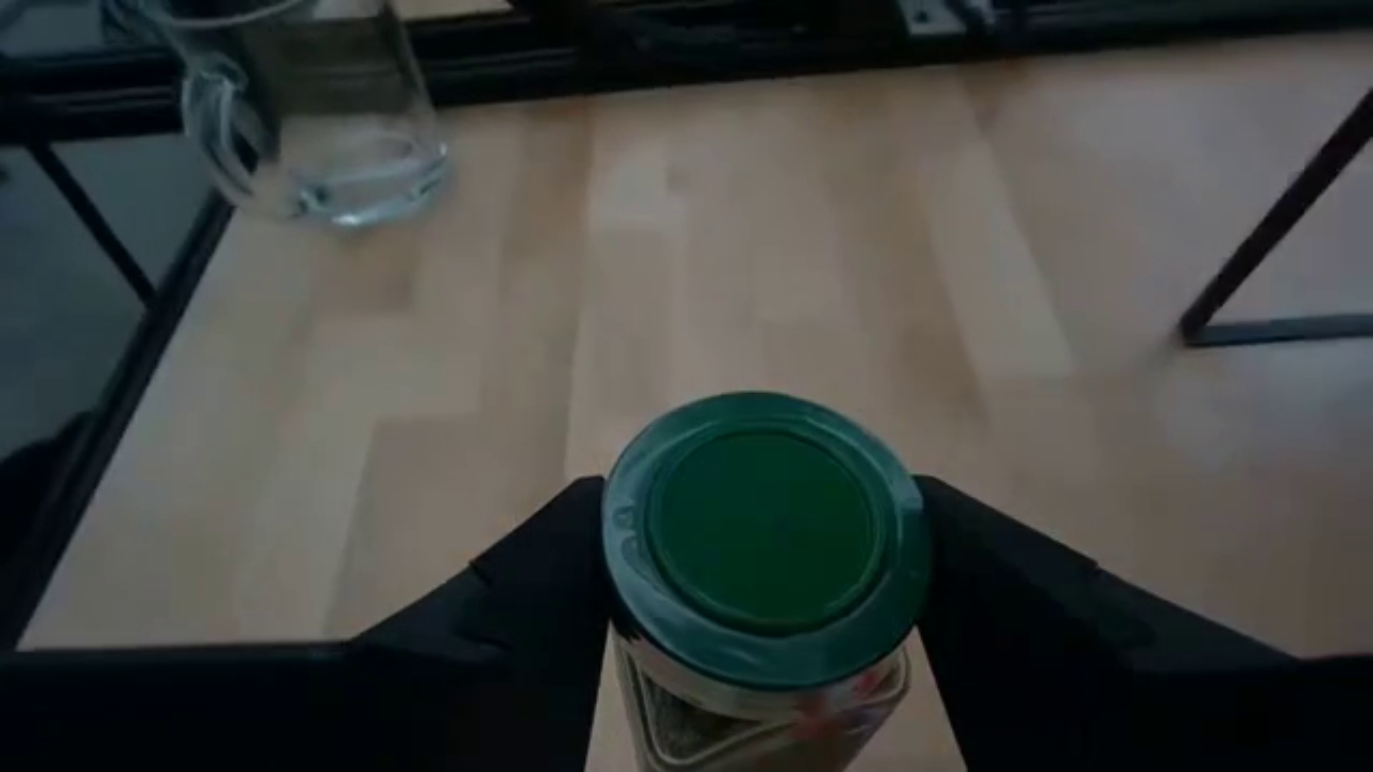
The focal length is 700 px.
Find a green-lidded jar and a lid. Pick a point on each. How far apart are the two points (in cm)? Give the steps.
Green-lidded jar: at (766, 539), depth: about 9.1 cm
Lid: at (646, 625), depth: about 8.5 cm
Offset across the image: about 1.8 cm
Depth offset = 9.1 - 8.5 = 0.6 cm
Straight-line distance = sqrt(offset across the image^2 + depth offset^2) = sqrt(1.8^2 + 0.6^2) = 1.9 cm
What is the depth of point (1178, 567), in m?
0.241
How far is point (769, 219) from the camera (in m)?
0.356
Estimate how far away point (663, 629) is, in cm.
8.4
